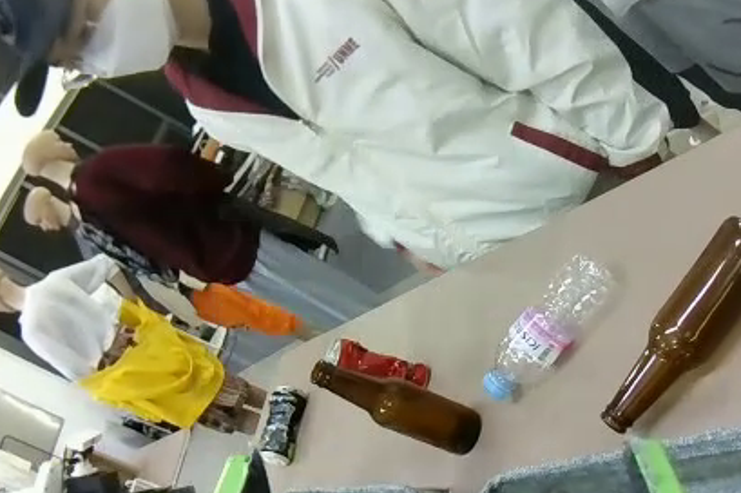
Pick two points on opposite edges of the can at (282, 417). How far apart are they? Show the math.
Physical span ≈ 13.5 cm
Endpoints: (272, 462), (290, 386)
Apparent span = √((290 − 272)² + (462 − 386)²) = 78 px
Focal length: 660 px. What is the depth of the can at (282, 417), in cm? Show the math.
Distance = focal length × physical span / apparent span = 660 × 13.5 / 78 = 114.2 cm
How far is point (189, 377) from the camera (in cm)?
251.6
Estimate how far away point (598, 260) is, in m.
0.671
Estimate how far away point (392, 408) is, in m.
0.667
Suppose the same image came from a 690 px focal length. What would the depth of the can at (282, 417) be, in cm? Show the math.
Distance = focal length × physical span / apparent span = 690 × 13.5 / 78 = 119.4 cm
